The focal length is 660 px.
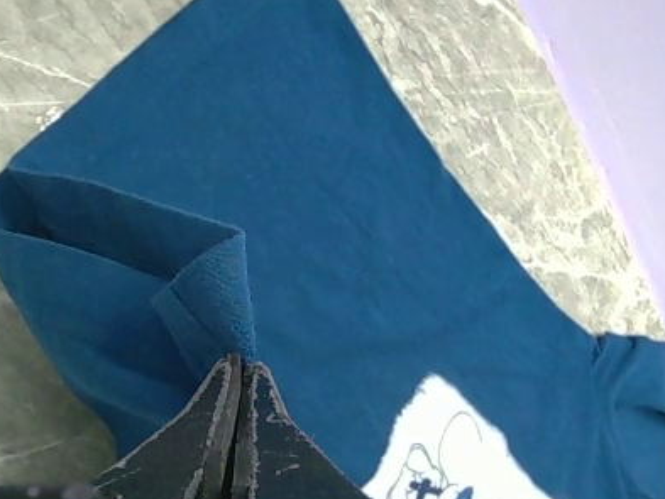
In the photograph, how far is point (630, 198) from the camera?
0.62 metres

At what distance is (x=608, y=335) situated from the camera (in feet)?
1.87

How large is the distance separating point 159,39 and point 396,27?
0.19 m

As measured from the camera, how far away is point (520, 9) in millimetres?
583

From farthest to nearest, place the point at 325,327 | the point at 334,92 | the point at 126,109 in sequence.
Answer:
1. the point at 334,92
2. the point at 325,327
3. the point at 126,109

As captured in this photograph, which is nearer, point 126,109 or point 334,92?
point 126,109

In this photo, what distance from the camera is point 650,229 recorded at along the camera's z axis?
0.62 m

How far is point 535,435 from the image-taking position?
0.50 meters

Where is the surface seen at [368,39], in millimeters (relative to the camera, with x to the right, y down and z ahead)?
(23, -140, 459)

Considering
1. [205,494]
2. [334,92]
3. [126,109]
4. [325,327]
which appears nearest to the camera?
[205,494]

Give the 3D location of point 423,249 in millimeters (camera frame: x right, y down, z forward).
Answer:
(61, 1, 456)

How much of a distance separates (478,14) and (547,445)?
33.7 centimetres

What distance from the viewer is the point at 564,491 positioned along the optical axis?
507mm

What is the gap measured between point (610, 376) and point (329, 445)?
296 millimetres

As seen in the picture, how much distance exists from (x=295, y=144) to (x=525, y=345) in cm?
24.0

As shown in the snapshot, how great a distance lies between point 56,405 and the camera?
0.28m

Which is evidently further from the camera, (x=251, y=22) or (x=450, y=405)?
(x=450, y=405)

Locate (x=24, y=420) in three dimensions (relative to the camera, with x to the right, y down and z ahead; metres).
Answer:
(-0.136, 0.075, 0.276)

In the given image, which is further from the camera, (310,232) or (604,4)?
(604,4)

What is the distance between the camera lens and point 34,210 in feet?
0.87

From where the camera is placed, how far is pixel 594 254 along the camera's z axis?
0.60 m

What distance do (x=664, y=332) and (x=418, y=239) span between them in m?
0.34

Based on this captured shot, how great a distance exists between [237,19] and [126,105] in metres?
0.10
